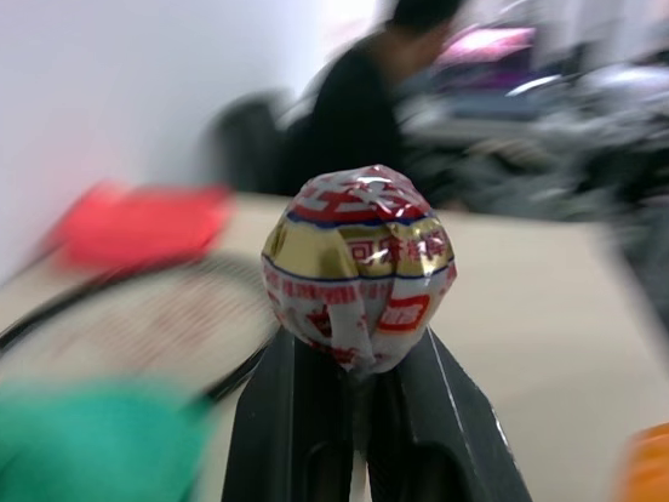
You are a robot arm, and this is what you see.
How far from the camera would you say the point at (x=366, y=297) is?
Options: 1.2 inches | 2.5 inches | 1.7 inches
2.5 inches
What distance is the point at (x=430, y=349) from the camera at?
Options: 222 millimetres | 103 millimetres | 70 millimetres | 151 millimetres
70 millimetres
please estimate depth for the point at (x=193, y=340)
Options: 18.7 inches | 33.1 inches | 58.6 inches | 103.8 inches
18.7 inches
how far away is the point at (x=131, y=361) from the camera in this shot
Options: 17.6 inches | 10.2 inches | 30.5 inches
17.6 inches
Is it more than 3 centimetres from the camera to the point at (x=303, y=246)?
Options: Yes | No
Yes
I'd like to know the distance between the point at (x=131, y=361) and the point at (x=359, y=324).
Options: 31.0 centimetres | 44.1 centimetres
44.1 centimetres
